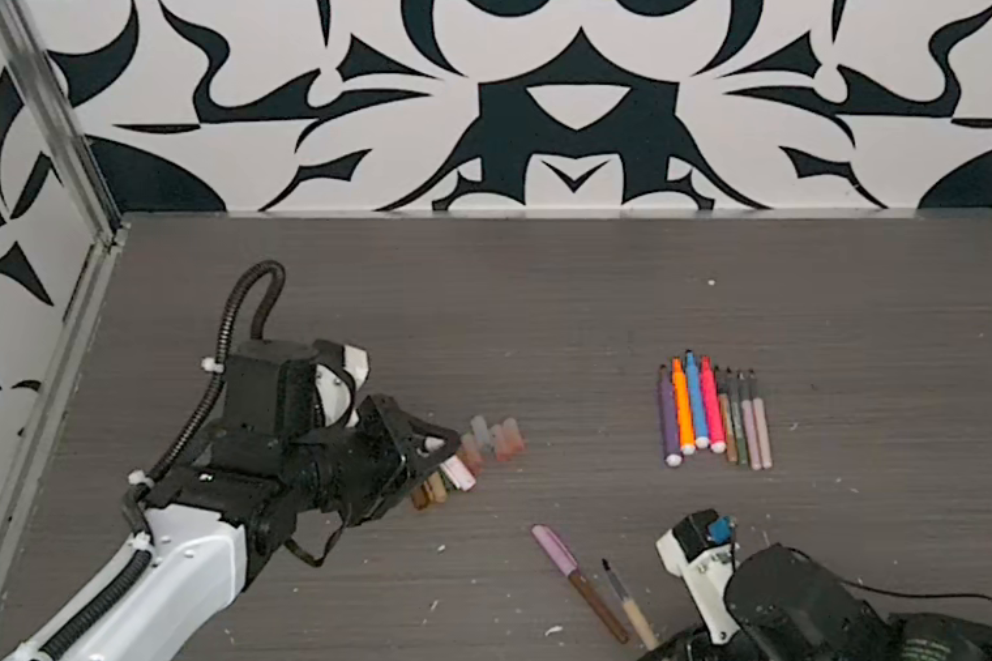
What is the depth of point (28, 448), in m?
1.083
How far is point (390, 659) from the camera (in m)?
0.887
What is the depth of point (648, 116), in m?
1.174
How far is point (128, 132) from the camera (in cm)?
116.2
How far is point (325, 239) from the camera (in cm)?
122.8
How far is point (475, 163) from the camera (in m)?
1.227
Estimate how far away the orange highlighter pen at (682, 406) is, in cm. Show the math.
True span ~ 11.3 cm
Edges: (678, 356), (686, 457)
Span in the image = sqrt((686 - 678)**2 + (457 - 356)**2) = 101 px
Focal length ~ 990 px
Depth = focal length * true span / span in the image = 990 * 11.3 / 101 = 110.8 cm
